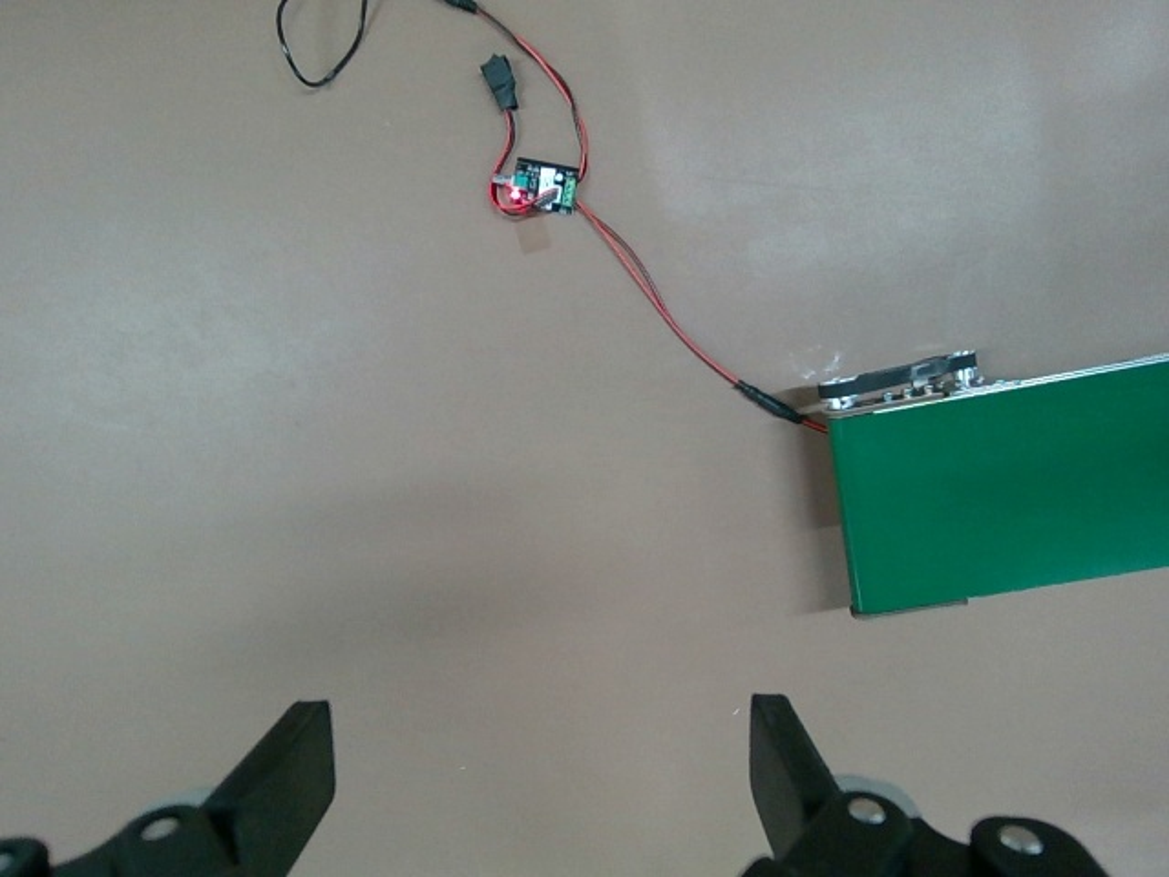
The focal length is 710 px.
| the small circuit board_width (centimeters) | 3.3 |
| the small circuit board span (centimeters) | 5.3 |
